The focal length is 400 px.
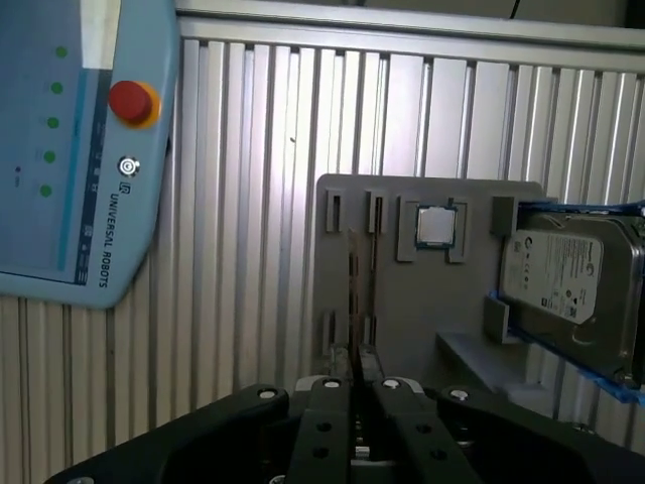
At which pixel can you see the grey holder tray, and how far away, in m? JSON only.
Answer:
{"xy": [423, 333], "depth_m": 0.370}

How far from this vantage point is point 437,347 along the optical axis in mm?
372

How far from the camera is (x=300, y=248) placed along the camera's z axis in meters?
0.367

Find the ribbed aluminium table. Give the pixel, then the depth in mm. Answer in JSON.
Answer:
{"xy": [251, 202], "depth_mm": 361}

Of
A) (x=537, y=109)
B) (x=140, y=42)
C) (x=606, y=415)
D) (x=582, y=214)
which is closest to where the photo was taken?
(x=582, y=214)

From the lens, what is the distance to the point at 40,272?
0.331 metres

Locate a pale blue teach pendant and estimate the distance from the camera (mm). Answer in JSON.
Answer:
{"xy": [81, 152], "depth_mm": 321}

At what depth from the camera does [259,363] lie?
0.377 metres

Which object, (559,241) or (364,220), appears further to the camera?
(364,220)

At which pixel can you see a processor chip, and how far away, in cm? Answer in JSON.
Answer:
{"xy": [436, 226], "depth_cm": 34.9}

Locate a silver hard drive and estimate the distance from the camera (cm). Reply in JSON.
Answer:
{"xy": [563, 281], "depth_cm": 27.7}

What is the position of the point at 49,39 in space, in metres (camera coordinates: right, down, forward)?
(-0.216, -0.163, 0.311)

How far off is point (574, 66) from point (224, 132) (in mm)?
322

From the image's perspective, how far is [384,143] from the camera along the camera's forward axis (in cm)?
35.9

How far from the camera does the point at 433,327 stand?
0.370 metres

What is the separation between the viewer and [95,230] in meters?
0.325

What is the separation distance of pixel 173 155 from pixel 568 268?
1.076 feet

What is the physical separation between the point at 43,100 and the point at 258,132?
6.76 inches

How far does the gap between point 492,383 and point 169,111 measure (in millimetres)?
315

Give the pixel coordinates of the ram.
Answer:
(354, 287)

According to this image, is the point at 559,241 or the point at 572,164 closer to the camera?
the point at 559,241

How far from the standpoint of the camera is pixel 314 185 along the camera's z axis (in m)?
0.361

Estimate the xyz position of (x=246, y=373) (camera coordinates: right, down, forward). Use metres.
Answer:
(-0.073, 0.120, 0.376)
